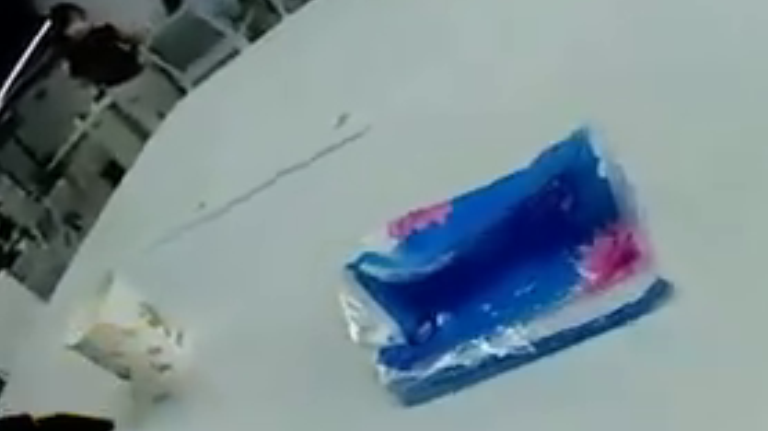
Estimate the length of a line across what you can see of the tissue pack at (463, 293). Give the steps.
Actual span ≈ 13.7 cm
Edges: (361, 344), (639, 208)
Apparent span = √((639 − 361)² + (344 − 208)²) = 309 px
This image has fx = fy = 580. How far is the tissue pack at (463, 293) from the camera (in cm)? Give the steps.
Distance = focal length × actual span / apparent span = 580 × 13.7 / 309 = 25.7 cm
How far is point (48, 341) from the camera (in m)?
0.730
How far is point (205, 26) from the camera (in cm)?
282.9
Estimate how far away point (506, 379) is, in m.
0.224
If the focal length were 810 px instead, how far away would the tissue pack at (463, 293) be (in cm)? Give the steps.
Distance = focal length × actual span / apparent span = 810 × 13.7 / 309 = 35.9 cm
